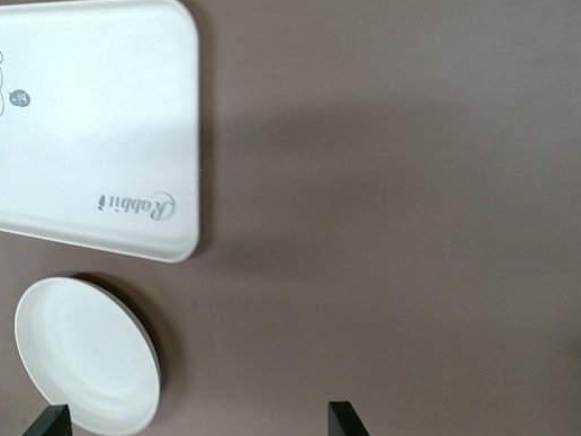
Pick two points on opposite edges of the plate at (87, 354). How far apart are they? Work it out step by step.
True span: about 19.9 cm
Edges: (25, 292), (152, 418)
Apparent span = sqrt((152 - 25)^2 + (418 - 292)^2) = 179 px
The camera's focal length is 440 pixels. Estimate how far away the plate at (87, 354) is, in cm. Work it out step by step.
Distance = focal length * true span / apparent span = 440 * 19.9 / 179 = 48.9 cm
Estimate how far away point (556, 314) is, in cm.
30.4
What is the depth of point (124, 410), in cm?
50.2
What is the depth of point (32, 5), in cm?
39.0
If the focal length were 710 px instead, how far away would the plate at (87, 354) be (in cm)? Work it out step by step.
Distance = focal length * true span / apparent span = 710 * 19.9 / 179 = 78.9 cm
